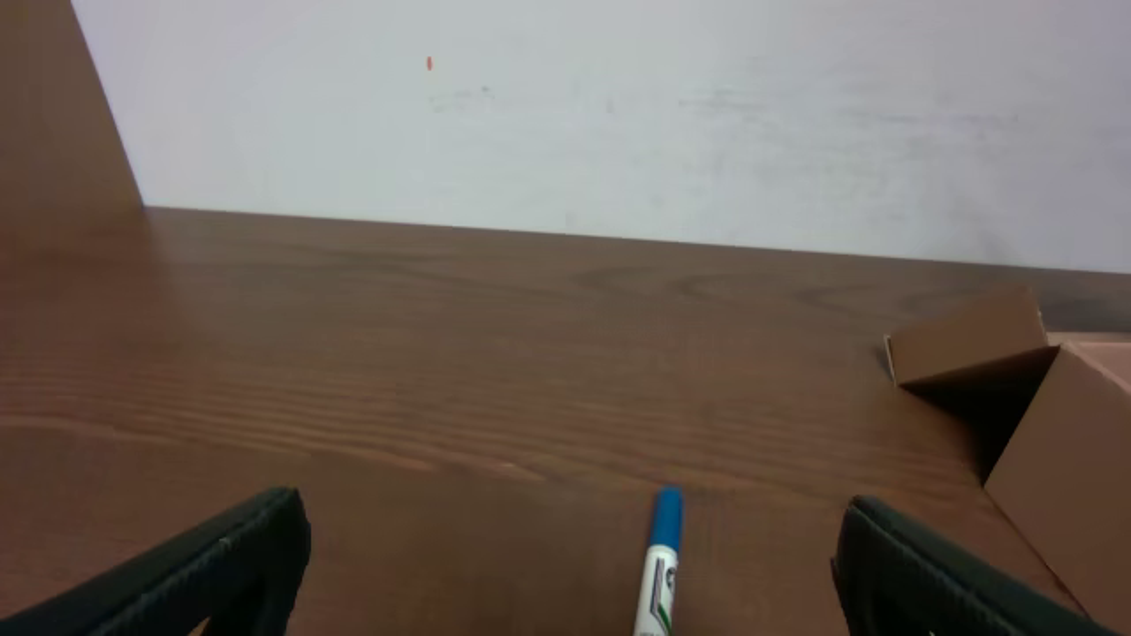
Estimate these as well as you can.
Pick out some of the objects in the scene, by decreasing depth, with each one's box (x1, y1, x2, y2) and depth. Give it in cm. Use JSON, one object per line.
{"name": "brown cardboard box", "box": [885, 288, 1131, 632], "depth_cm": 27.8}
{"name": "white marker with blue cap", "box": [634, 486, 682, 636], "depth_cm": 26.8}

